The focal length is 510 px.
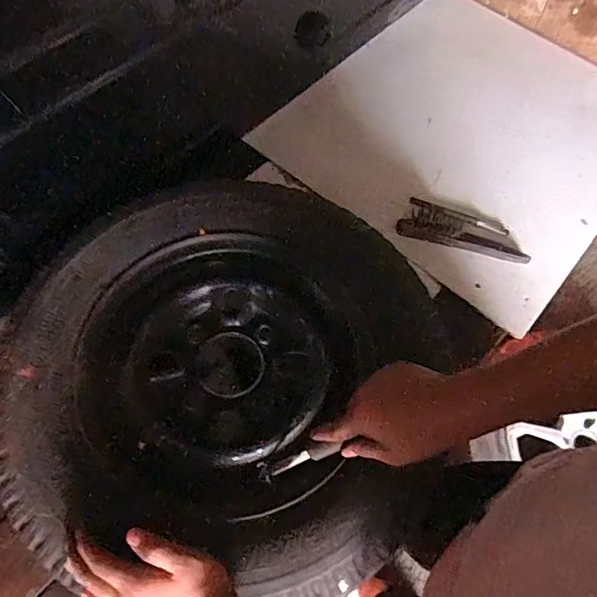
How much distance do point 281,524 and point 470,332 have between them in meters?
0.398

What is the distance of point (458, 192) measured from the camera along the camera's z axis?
849mm

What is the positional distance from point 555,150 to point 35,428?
3.016 feet

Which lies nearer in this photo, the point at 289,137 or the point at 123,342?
the point at 123,342

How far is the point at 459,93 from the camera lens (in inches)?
37.76

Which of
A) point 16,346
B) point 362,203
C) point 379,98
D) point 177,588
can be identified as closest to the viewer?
point 177,588

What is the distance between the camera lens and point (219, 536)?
49.0cm

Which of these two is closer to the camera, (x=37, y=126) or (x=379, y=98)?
(x=37, y=126)

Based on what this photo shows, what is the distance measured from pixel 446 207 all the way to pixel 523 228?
127mm

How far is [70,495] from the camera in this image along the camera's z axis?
0.492m

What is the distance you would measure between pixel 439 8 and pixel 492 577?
1.036m

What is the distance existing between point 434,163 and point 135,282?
542mm

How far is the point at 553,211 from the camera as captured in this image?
848 mm

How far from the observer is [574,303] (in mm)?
1539

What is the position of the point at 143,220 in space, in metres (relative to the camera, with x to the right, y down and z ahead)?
(-0.189, -0.095, 0.622)

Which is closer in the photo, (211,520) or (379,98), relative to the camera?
(211,520)

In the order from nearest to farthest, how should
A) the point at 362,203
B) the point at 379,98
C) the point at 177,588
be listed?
the point at 177,588 → the point at 362,203 → the point at 379,98

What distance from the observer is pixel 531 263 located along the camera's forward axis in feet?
2.585

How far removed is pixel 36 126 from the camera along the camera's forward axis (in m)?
0.564

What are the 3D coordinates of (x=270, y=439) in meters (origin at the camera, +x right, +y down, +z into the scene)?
(-0.030, 0.152, 0.547)

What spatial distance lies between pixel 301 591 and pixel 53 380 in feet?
1.091

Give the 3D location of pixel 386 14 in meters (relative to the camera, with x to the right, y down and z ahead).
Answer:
(0.167, -0.540, 0.967)

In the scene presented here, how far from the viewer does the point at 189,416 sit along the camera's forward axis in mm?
555
